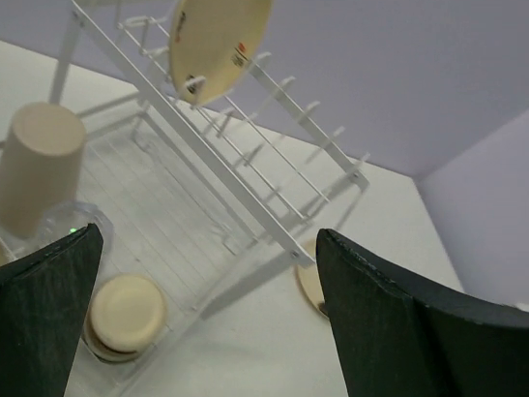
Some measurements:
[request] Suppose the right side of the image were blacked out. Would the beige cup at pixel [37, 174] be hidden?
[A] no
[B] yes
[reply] A
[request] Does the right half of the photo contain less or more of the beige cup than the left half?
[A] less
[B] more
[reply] A
